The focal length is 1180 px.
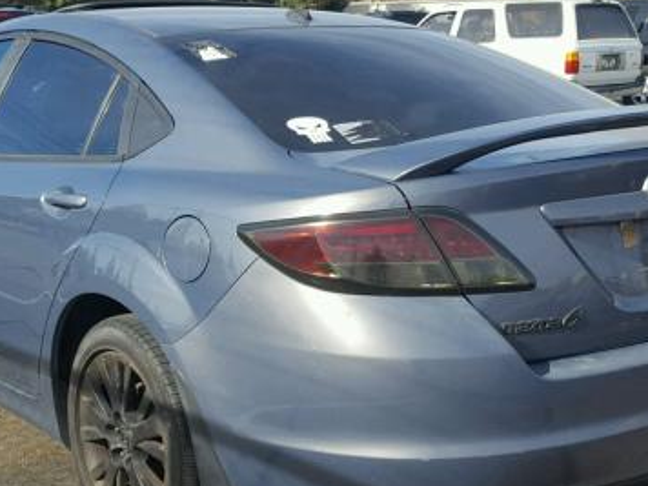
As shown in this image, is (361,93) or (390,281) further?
(361,93)

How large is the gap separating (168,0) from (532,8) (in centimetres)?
1251

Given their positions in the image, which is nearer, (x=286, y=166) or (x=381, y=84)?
(x=286, y=166)

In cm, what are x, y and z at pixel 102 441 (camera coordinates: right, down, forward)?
(-69, 62, 369)

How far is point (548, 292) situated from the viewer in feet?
9.82

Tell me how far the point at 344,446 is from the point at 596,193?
933mm

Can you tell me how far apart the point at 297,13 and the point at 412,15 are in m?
23.4

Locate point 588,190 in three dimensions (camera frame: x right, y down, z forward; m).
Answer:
(0.69, -0.14, 3.10)

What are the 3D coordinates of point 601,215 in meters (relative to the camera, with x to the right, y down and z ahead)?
(0.73, -0.07, 3.10)

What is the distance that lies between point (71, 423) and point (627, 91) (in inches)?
555

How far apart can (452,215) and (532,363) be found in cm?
42

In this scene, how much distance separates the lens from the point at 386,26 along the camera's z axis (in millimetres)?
4544

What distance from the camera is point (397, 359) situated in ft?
9.40

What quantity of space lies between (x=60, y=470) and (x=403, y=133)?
1.92 m

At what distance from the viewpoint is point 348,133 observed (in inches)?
135

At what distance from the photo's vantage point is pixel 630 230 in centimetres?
317

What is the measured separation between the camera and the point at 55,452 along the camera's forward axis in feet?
15.1

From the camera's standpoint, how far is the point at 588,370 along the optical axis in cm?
298

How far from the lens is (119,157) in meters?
3.67

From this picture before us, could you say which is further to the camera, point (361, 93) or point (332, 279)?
point (361, 93)

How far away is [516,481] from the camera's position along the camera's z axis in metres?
2.90
